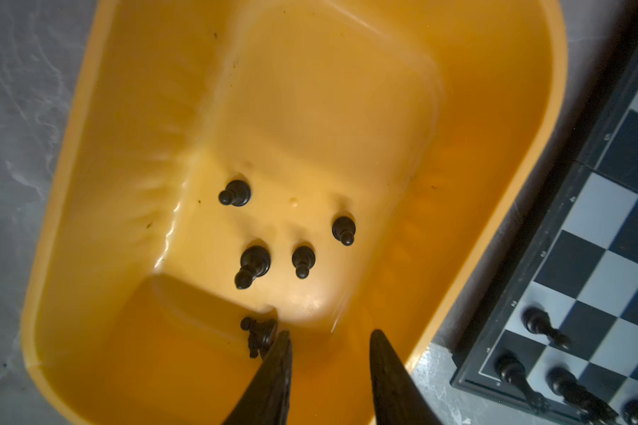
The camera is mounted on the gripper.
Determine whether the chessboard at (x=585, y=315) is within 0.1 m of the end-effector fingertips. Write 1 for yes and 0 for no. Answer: 0
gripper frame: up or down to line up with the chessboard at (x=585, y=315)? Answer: down
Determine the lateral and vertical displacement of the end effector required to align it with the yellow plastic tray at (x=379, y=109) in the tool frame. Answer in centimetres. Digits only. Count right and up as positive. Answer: [3.2, 7.2]
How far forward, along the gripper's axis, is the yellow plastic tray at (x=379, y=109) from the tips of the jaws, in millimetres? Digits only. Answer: 98
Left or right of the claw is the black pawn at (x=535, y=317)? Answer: right
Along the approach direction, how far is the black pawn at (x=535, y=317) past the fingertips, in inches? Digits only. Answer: 1.8
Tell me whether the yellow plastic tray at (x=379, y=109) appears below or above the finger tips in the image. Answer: above
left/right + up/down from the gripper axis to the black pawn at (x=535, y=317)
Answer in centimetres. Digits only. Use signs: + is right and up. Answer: [13.4, -4.2]
